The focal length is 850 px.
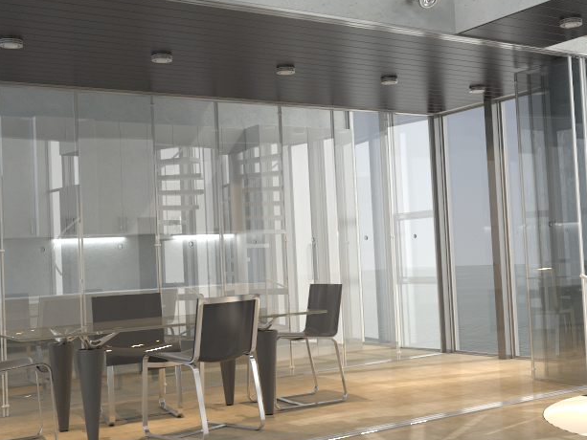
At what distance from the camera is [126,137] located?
761cm

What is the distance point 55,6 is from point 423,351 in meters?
5.69

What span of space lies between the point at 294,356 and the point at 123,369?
67.7 inches

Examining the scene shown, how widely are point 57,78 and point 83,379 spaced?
267cm

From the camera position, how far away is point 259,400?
5736mm

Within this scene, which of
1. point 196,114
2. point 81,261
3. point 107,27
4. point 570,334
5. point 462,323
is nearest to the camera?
point 107,27

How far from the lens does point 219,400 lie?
23.3 ft

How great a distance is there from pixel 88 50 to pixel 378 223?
391cm

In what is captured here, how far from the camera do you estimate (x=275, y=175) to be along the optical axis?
8362mm

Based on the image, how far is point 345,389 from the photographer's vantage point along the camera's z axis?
264 inches

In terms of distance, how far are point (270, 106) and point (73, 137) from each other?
1.97 m

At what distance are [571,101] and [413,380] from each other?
9.16 feet

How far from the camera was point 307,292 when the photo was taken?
27.8 ft

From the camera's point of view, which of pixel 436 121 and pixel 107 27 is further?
pixel 436 121

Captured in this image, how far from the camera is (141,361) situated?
5780 millimetres

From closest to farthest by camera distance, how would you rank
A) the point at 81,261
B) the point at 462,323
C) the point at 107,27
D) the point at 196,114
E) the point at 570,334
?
the point at 107,27
the point at 570,334
the point at 81,261
the point at 196,114
the point at 462,323

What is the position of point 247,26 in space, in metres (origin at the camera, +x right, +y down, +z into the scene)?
(-0.30, -1.28, 5.66)

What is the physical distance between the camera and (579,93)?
268 inches

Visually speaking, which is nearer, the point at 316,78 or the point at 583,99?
the point at 583,99

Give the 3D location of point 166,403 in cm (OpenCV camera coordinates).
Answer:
(-105, 152, 712)

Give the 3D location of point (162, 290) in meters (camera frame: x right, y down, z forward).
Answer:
(-1.16, 0.63, 7.67)

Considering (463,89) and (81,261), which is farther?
(463,89)

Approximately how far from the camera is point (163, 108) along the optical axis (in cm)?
779
